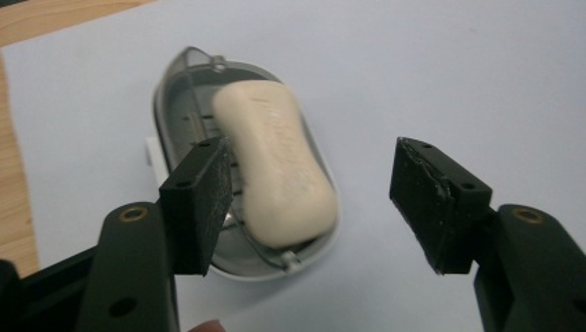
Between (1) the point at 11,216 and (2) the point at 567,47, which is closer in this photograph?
(1) the point at 11,216

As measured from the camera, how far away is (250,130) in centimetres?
15.6

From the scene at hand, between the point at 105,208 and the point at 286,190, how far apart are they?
0.417 feet

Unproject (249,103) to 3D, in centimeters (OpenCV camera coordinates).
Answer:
(-2.3, -3.4, 16.1)

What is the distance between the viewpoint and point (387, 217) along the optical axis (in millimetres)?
198

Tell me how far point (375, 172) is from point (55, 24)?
0.273 m

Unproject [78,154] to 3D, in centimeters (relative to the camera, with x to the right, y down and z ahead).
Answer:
(-14.6, -0.8, 20.2)

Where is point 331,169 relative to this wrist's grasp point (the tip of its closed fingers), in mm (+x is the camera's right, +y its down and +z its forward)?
(21, 7, 98)

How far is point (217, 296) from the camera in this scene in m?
0.179

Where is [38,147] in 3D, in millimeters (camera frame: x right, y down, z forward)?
(-173, -13, 202)

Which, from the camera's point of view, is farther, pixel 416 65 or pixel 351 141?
pixel 416 65

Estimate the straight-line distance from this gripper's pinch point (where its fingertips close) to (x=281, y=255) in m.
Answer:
0.069

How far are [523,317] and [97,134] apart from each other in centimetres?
23.9

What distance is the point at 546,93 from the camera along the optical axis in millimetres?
235

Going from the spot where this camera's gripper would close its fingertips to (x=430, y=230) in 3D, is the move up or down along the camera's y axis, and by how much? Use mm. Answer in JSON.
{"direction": "down", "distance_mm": 23}

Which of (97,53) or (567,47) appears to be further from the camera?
(567,47)

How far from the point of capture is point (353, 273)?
0.187m

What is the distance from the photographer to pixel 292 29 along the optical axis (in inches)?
9.51

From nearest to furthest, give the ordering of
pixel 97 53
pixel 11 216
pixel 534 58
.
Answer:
pixel 11 216 → pixel 97 53 → pixel 534 58

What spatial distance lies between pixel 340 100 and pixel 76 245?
20.0cm

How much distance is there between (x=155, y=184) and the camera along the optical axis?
0.649 ft

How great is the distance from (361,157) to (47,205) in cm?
20.9

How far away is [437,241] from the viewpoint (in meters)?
0.083

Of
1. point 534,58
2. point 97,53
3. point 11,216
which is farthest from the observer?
point 534,58

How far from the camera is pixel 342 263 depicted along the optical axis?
188mm

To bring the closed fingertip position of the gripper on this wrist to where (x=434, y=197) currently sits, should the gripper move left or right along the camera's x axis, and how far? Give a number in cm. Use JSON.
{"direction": "right", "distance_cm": 3.5}

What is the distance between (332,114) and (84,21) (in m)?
0.210
